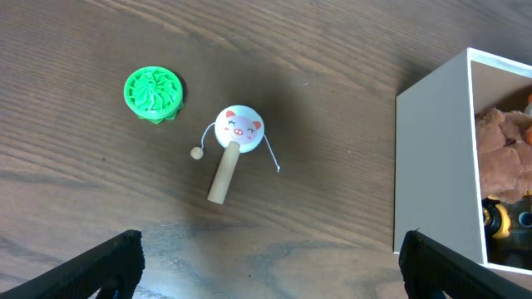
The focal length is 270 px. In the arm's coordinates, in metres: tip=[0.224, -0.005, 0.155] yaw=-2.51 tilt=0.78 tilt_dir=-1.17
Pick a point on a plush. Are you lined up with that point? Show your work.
Plush: pixel (503, 128)
Spot straight below the gripper: (227, 236)
Error right in the picture ≈ 0.252 m
Error up in the picture ≈ 0.101 m
Picture right, in the arm's axes = (cos(yaw), sin(yaw)) = (cos(-2.51), sin(-2.51)) = (-0.807, -0.590)
Picture up, in the arm's axes = (-sin(yaw), cos(yaw)) = (0.590, -0.807)
Move = error right · picture right + error up · picture up = 0.252 · (-0.807, -0.590) + 0.101 · (0.590, -0.807) = (-0.144, -0.230) m
Goal = tip + move = (0.224, -0.005) + (-0.144, -0.230) = (0.080, -0.235) m
Length of the move = √((-0.144)² + (-0.230)²) = 0.271 m
Lined up (within 0.02 m)? 0.271 ≥ 0.02, so no
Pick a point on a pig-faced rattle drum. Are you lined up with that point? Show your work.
Pig-faced rattle drum: pixel (238, 124)
Spot straight below the gripper: (227, 236)
Error right in the picture ≈ 0.006 m
Error up in the picture ≈ 0.108 m
Picture right, in the arm's axes = (cos(yaw), sin(yaw)) = (cos(-2.51), sin(-2.51)) = (-0.807, -0.590)
Picture up, in the arm's axes = (-sin(yaw), cos(yaw)) = (0.590, -0.807)
Move = error right · picture right + error up · picture up = 0.006 · (-0.807, -0.590) + 0.108 · (0.590, -0.807) = (0.059, -0.091) m
Goal = tip + move = (0.224, -0.005) + (0.059, -0.091) = (0.283, -0.096) m
Length of the move = √(0.059² + (-0.091)²) = 0.108 m
Lined up (within 0.02 m)? 0.108 ≥ 0.02, so no
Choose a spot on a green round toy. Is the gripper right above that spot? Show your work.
Green round toy: pixel (152, 87)
Spot straight below the gripper: (227, 236)
Error right in the picture ≈ -0.077 m
Error up in the picture ≈ 0.130 m
Picture right, in the arm's axes = (cos(yaw), sin(yaw)) = (cos(-2.51), sin(-2.51)) = (-0.807, -0.590)
Picture up, in the arm's axes = (-sin(yaw), cos(yaw)) = (0.590, -0.807)
Move = error right · picture right + error up · picture up = -0.077 · (-0.807, -0.590) + 0.130 · (0.590, -0.807) = (0.139, -0.059) m
Goal = tip + move = (0.224, -0.005) + (0.139, -0.059) = (0.363, -0.064) m
Length of the move = √(0.139² + (-0.059)²) = 0.151 m
Lined up (within 0.02 m)? 0.151 ≥ 0.02, so no
